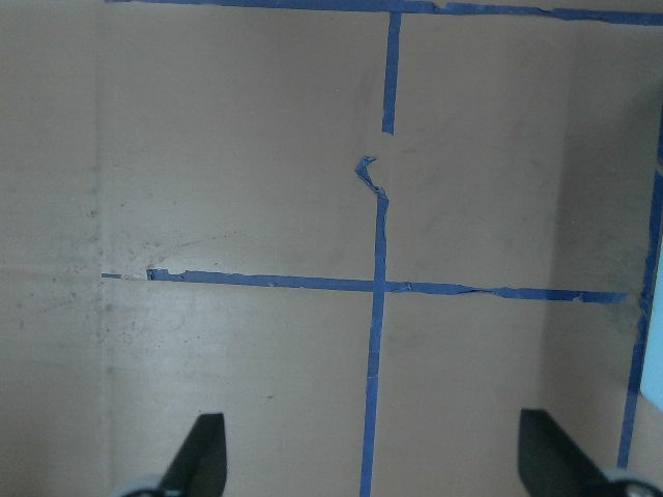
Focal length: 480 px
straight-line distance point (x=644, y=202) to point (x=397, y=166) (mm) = 219
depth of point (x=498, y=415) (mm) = 444
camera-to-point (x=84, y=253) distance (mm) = 432
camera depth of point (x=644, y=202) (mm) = 417
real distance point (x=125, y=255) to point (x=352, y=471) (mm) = 291
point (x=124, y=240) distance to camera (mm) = 430
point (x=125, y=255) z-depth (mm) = 431
